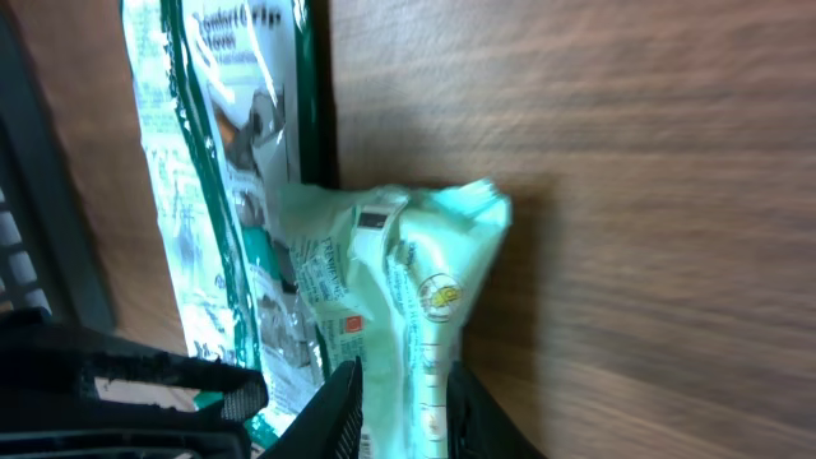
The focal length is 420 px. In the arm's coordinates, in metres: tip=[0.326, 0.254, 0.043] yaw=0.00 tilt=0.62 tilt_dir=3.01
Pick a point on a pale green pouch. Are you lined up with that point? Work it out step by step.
Pale green pouch: pixel (395, 244)
Where the gripper would land if lowered straight down: (449, 335)
Gap right in the picture ≈ -0.020 m
Gap up in the picture ≈ 0.021 m
Picture right, in the arm's axes = (cos(yaw), sin(yaw)) = (cos(0.00), sin(0.00)) = (1.000, 0.000)
Picture up, in the arm's axes = (-sin(yaw), cos(yaw)) = (0.000, 1.000)
Move = gap right * picture right + gap up * picture up = -0.020 * (1.000, 0.000) + 0.021 * (0.000, 1.000) = (-0.020, 0.021) m
Goal = tip + move = (0.326, 0.254) + (-0.020, 0.021) = (0.306, 0.275) m
Distance to move = sqrt((-0.020)^2 + 0.021^2) = 0.029 m
Lined up (within 0.02 m)? 0.029 >= 0.02, so no
